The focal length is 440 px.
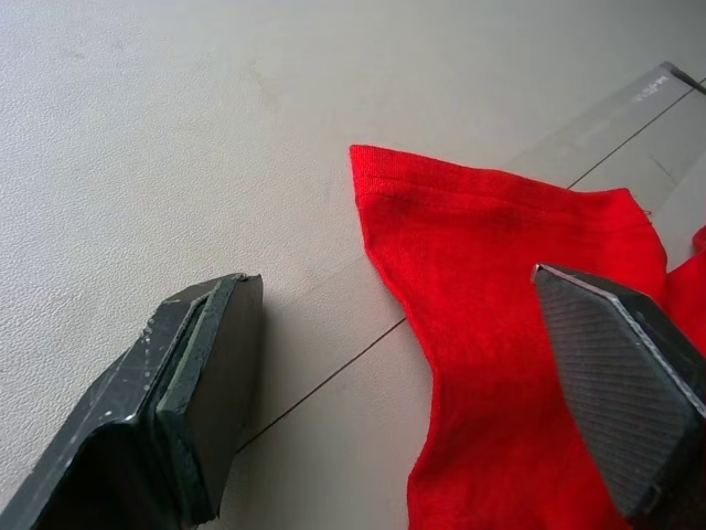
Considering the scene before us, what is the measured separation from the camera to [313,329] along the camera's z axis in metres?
0.105

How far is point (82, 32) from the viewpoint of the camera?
0.128 m

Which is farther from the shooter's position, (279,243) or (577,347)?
(279,243)

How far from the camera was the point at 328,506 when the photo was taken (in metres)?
0.088

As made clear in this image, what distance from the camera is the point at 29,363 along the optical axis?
84 mm

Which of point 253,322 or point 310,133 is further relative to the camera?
point 310,133

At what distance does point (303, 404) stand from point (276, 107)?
9.0 cm

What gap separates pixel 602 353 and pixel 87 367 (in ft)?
0.322

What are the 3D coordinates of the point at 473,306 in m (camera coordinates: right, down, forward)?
(0.031, 0.011, 0.111)

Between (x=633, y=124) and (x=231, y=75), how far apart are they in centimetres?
18.6

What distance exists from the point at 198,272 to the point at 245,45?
86mm

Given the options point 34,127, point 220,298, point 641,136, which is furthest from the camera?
point 641,136

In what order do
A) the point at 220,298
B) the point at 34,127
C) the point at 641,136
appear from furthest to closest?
1. the point at 641,136
2. the point at 34,127
3. the point at 220,298

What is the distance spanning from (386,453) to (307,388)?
0.023 meters

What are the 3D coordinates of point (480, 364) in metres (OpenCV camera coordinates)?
(0.030, 0.024, 0.102)

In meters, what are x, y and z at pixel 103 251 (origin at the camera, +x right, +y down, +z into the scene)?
(-0.058, -0.003, 0.099)

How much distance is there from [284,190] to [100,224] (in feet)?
0.152

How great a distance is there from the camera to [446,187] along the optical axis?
131 millimetres

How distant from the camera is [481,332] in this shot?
10.7 cm

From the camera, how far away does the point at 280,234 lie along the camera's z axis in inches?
4.50

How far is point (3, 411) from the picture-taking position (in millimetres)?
79

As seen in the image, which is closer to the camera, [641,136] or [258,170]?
[258,170]

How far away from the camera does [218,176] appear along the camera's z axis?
0.387ft
